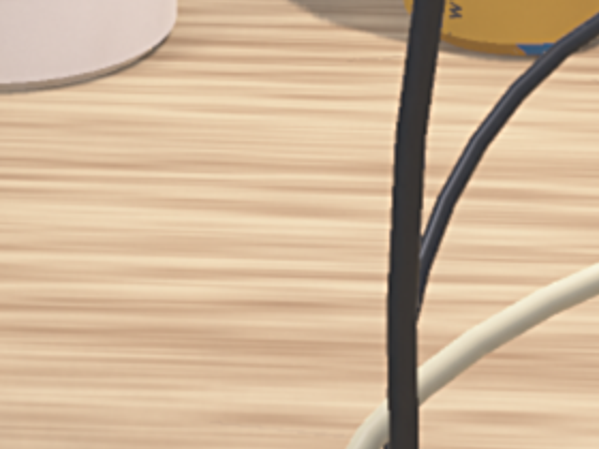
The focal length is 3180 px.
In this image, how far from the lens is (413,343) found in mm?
545

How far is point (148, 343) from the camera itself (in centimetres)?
77.7

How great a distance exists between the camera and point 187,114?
902mm

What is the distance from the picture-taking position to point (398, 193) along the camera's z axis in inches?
20.98

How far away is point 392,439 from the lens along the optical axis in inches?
21.77
